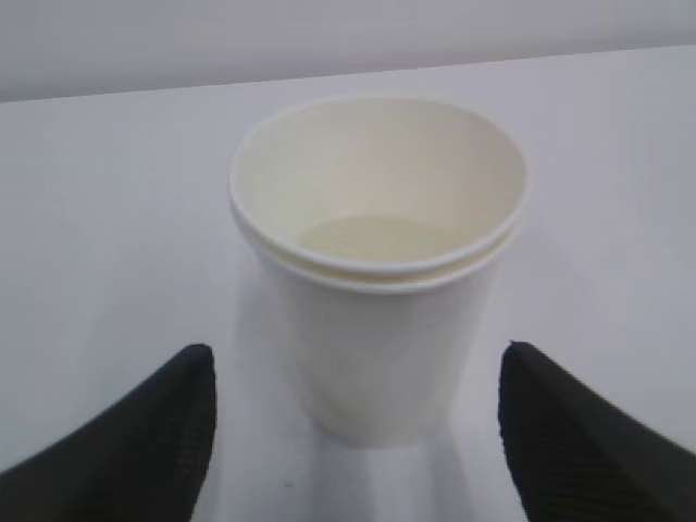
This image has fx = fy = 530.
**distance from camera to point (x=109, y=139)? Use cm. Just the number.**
31.9

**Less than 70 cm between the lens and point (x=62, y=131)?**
yes

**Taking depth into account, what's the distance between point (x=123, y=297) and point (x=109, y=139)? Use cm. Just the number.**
14.4

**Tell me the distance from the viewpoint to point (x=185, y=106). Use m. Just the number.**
0.352

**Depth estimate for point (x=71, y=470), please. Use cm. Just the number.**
6.9

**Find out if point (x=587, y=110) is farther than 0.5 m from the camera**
no

